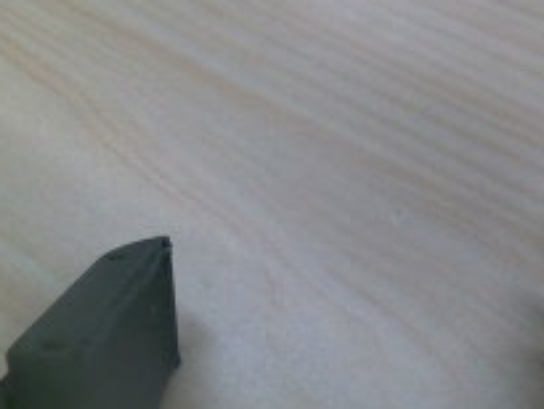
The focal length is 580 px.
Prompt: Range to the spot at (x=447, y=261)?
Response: ~11.1 cm

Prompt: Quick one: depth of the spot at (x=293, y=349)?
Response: ~10.4 cm

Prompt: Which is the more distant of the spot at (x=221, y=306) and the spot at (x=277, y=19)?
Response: the spot at (x=277, y=19)

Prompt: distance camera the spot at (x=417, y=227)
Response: ~11.6 cm

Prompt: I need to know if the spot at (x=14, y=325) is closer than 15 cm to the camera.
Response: yep

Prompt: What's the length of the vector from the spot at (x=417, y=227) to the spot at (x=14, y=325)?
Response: ~8.0 cm

